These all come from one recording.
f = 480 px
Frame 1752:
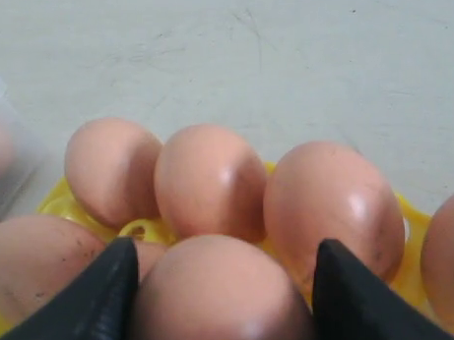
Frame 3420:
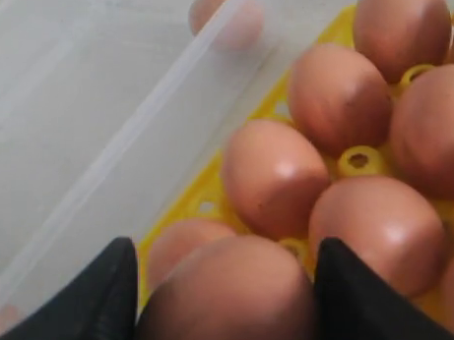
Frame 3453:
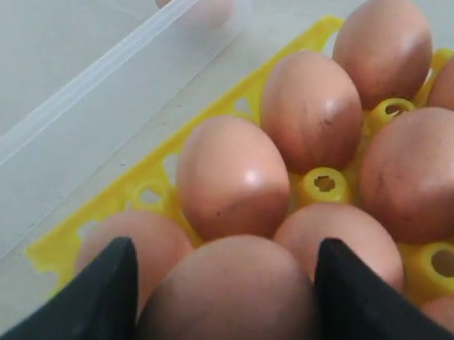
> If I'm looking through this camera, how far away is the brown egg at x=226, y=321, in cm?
I'd say 9.3 centimeters.
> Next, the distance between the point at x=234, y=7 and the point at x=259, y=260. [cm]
approx 22.3 centimeters
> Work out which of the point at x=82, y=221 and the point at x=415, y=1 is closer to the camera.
Going with the point at x=82, y=221.
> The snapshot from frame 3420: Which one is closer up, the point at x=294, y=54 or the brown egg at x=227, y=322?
The nearer one is the brown egg at x=227, y=322.
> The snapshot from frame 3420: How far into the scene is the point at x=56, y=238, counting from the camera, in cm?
24.0 centimeters or so.
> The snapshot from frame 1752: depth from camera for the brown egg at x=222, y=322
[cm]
Estimated at 8.8 centimeters.
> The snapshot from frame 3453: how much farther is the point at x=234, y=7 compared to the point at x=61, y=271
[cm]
The gap is 10.3 centimeters.
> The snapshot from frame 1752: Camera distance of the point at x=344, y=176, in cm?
About 14.4 centimeters from the camera.
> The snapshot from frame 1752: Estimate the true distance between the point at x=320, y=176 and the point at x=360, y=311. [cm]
They're about 6.1 centimeters apart.
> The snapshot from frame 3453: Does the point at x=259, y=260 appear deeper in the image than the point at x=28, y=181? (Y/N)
N.
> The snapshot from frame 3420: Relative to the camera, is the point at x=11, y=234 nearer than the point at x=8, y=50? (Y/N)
Y.
